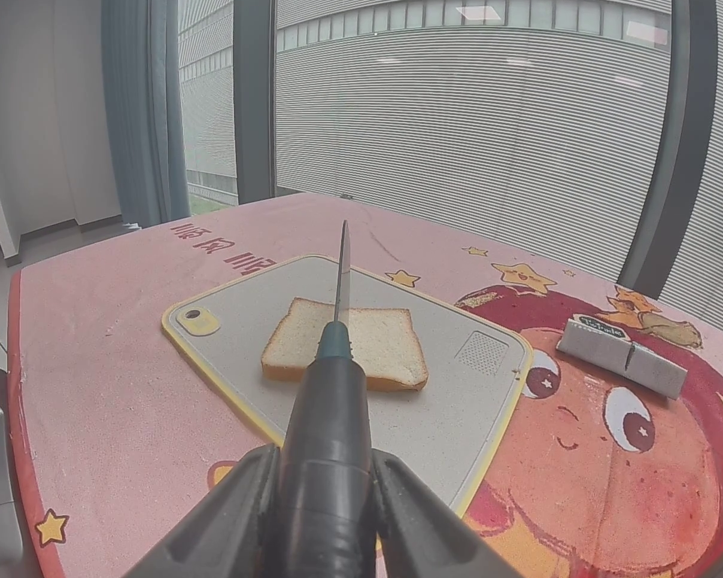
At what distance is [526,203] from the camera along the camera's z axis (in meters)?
0.820

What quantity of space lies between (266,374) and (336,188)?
44.44 inches

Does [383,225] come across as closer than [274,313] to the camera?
No

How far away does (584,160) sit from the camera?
27.04 inches

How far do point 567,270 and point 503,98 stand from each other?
0.602 meters

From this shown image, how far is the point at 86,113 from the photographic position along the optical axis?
1940 millimetres

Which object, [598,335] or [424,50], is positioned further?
[424,50]

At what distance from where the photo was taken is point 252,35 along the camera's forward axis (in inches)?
40.61

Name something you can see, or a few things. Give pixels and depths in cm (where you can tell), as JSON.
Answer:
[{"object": "knife", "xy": [340, 282]}, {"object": "bread", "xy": [388, 346], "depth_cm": 20.9}]

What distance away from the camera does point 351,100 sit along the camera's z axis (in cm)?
103.3

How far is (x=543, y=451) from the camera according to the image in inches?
6.31

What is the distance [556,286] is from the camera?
1.202 ft

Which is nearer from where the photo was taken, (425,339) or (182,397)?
(182,397)

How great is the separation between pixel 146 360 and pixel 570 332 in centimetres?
33.6

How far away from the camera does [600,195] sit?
2.267 ft

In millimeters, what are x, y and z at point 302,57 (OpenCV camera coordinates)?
(-217, -948, 1072)

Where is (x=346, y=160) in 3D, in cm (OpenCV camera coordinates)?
(-4.9, -49.2, 114.3)

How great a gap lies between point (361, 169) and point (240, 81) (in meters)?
0.655
